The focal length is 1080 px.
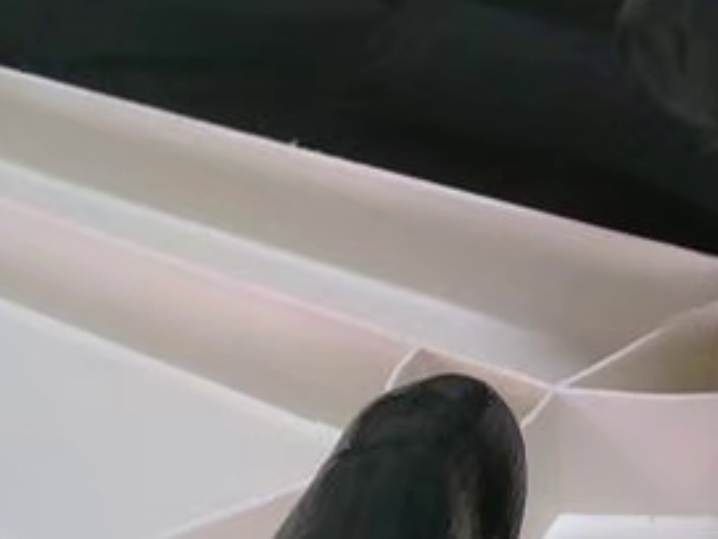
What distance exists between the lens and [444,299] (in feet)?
0.861

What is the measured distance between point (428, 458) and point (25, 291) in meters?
0.231

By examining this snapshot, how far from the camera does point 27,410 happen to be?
0.261m

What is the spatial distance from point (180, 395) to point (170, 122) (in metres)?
0.081

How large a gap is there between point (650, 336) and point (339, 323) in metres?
0.066

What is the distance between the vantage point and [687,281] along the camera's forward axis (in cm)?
22.3

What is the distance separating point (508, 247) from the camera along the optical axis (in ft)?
0.807

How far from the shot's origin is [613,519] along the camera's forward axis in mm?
202

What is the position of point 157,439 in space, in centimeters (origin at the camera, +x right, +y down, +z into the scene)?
(-4.4, 3.8, 24.6)

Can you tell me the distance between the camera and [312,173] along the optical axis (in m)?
0.273

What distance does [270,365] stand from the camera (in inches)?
9.68

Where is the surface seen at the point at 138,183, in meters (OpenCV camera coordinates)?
(-0.060, -0.023, 0.315)

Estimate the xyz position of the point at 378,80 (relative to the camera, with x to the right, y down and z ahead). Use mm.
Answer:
(8, -64, 377)

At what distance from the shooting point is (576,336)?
0.795 feet

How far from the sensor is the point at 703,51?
168 millimetres
